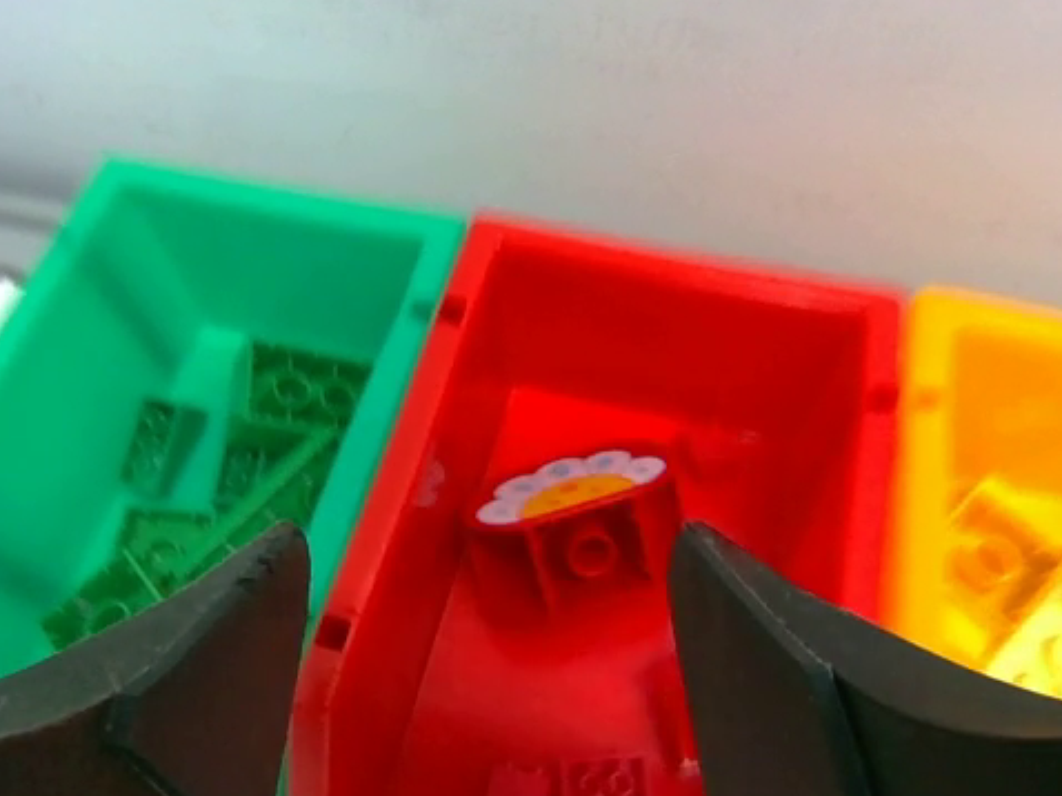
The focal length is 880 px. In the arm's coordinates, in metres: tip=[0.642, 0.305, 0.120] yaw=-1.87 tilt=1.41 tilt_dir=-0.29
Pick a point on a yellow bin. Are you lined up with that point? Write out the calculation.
Yellow bin: pixel (1045, 570)
Spot straight below the gripper: (523, 717)
Gap right in the image ≈ 0.153 m
Gap up in the image ≈ 0.033 m
Image right, in the arm's axes = (cos(yaw), sin(yaw)) = (cos(-1.87), sin(-1.87)) = (-0.295, -0.956)
Image up, in the arm's axes = (-sin(yaw), cos(yaw)) = (0.956, -0.295)
Move = gap right × image right + gap up × image up = 0.153 × (-0.295, -0.956) + 0.033 × (0.956, -0.295) = (-0.014, -0.156) m
New position = tip + move = (0.642, 0.305) + (-0.014, -0.156) = (0.628, 0.149) m
Length of the move = √((-0.014)² + (-0.156)²) = 0.157 m
Lined up (within 0.02 m)? 0.157 ≥ 0.02, so no
